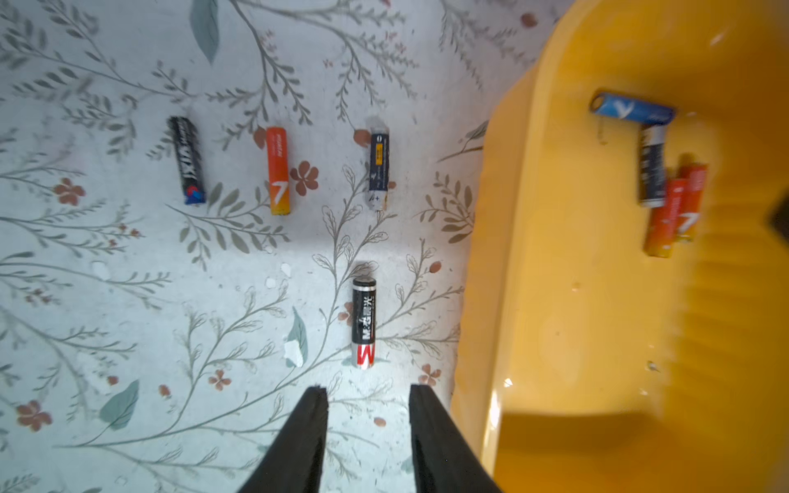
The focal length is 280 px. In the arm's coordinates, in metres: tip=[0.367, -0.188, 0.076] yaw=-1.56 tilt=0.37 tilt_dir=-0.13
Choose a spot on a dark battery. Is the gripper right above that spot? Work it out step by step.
Dark battery: at (182, 127)
Going straight down, the gripper lands at: (370, 328)
Gap right in the picture ~ -0.097 m
Gap up in the picture ~ 0.103 m
Picture right, in the arm's axes = (cos(yaw), sin(yaw)) = (cos(-1.56), sin(-1.56)) = (0.011, -1.000)
Picture up, in the arm's axes = (-sin(yaw), cos(yaw)) = (1.000, 0.011)
Move = gap right * picture right + gap up * picture up = -0.097 * (0.011, -1.000) + 0.103 * (1.000, 0.011) = (0.102, 0.098) m
Target = tip + move = (0.367, -0.188) + (0.102, 0.098) = (0.469, -0.090) m
Length of the move = sqrt(0.102**2 + 0.098**2) = 0.141 m
Lined up (within 0.02 m)? 0.141 >= 0.02, so no
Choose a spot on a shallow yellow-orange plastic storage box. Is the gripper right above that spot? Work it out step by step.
Shallow yellow-orange plastic storage box: at (623, 374)
Going straight down, the gripper lands at: (370, 328)
Gap right in the picture ~ 0.161 m
Gap up in the picture ~ -0.036 m
Picture right, in the arm's axes = (cos(yaw), sin(yaw)) = (cos(-1.56), sin(-1.56)) = (0.011, -1.000)
Picture up, in the arm's axes = (-sin(yaw), cos(yaw)) = (1.000, 0.011)
Move = gap right * picture right + gap up * picture up = 0.161 * (0.011, -1.000) + (-0.036) * (1.000, 0.011) = (-0.034, -0.161) m
Target = tip + move = (0.367, -0.188) + (-0.034, -0.161) = (0.333, -0.349) m
Length of the move = sqrt((-0.034)**2 + (-0.161)**2) = 0.165 m
Lined up (within 0.02 m)? 0.165 >= 0.02, so no
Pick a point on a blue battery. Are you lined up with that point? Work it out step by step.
Blue battery: at (609, 105)
Going straight down, the gripper lands at: (370, 328)
Gap right in the picture ~ 0.131 m
Gap up in the picture ~ 0.115 m
Picture right, in the arm's axes = (cos(yaw), sin(yaw)) = (cos(-1.56), sin(-1.56)) = (0.011, -1.000)
Picture up, in the arm's axes = (-sin(yaw), cos(yaw)) = (1.000, 0.011)
Move = gap right * picture right + gap up * picture up = 0.131 * (0.011, -1.000) + 0.115 * (1.000, 0.011) = (0.116, -0.130) m
Target = tip + move = (0.367, -0.188) + (0.116, -0.130) = (0.483, -0.318) m
Length of the move = sqrt(0.116**2 + (-0.130)**2) = 0.174 m
Lined up (within 0.02 m)? 0.174 >= 0.02, so no
